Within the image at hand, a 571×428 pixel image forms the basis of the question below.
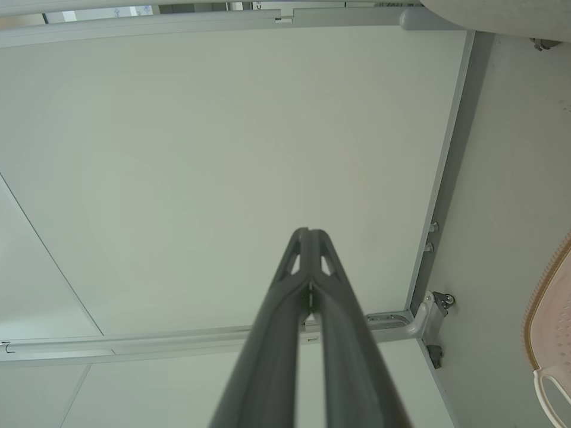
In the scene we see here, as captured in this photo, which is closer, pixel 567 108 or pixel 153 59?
pixel 567 108

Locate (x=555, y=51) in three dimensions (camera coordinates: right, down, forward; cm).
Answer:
(48.3, -29.2, 47.5)

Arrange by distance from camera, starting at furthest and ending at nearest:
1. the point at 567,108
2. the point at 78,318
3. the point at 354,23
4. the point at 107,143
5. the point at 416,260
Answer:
1. the point at 78,318
2. the point at 416,260
3. the point at 107,143
4. the point at 354,23
5. the point at 567,108

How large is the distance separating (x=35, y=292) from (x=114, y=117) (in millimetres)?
713

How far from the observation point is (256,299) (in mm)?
1027

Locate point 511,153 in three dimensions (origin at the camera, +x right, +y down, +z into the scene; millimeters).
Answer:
(495, -134, 605)

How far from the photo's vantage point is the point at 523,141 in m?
0.571

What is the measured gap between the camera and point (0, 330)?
3.563ft

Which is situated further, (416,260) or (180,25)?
(416,260)

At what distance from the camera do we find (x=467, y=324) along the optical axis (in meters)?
0.823

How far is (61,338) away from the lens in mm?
1117

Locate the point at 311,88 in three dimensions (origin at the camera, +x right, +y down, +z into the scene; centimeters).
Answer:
(6.1, -29.3, 67.4)

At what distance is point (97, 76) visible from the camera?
65.3cm

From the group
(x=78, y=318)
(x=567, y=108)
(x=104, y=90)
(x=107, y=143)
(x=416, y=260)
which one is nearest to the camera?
(x=567, y=108)

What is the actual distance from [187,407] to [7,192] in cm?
78.1

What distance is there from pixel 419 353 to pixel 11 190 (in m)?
1.293

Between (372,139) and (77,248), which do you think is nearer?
(372,139)

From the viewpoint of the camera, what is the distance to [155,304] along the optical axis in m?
1.034

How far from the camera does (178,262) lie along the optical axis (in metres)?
0.937

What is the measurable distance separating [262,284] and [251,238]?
19.2cm

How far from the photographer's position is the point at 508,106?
23.56 inches

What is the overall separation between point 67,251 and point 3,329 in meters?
0.531

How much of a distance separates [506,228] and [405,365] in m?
0.543
